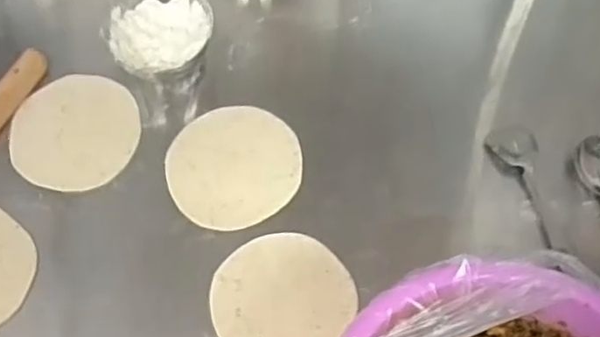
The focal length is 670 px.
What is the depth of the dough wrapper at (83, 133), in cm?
68.3
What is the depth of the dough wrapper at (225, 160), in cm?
67.0
